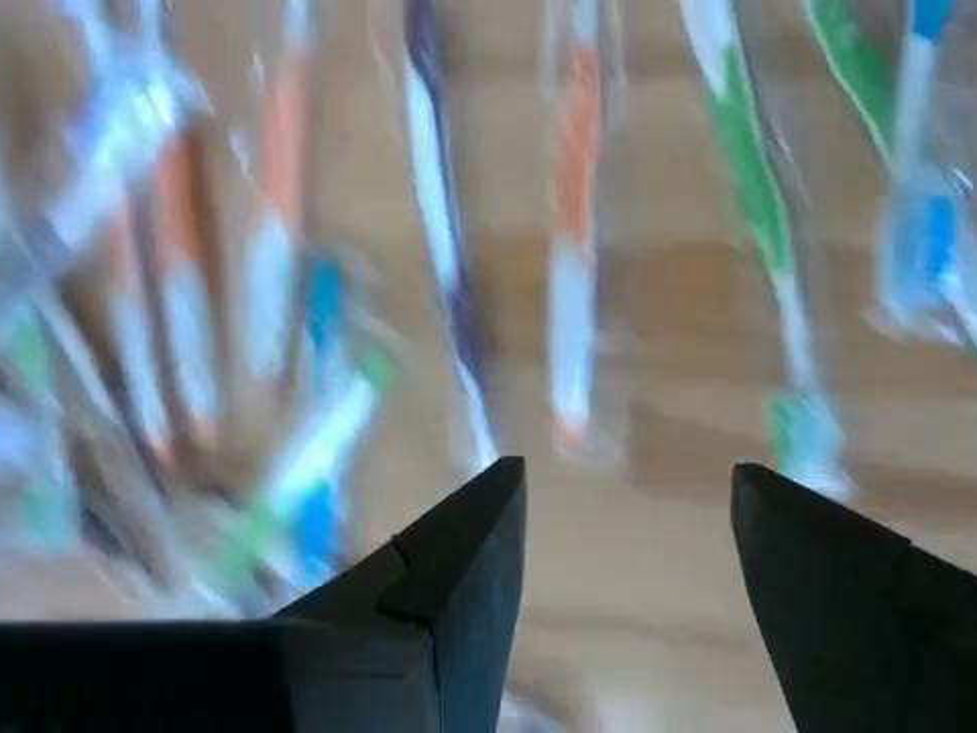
Q: The toothbrush at (428, 123): left or right of the hand?
A: Left
Q: up or down, end-effector frame, gripper line to the toothbrush at (428, 123), how far
A: Up 59 mm
Q: Give the along-axis distance from the fingertip plane to the toothbrush at (428, 123).
A: 121 mm
